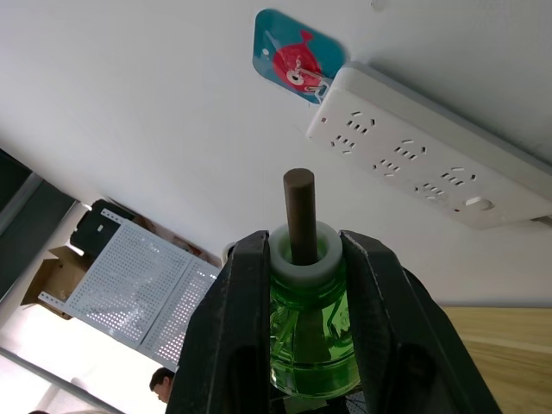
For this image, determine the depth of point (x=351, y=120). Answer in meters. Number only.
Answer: 0.242
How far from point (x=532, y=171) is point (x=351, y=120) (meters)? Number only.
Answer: 0.125
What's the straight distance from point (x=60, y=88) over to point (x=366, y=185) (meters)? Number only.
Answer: 0.530
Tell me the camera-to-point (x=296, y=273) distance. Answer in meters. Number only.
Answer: 0.086
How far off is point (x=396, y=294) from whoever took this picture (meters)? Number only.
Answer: 0.067
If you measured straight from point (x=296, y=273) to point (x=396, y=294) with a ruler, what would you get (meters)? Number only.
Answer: 0.027
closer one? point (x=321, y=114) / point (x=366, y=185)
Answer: point (x=321, y=114)
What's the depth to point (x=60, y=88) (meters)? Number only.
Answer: 0.558
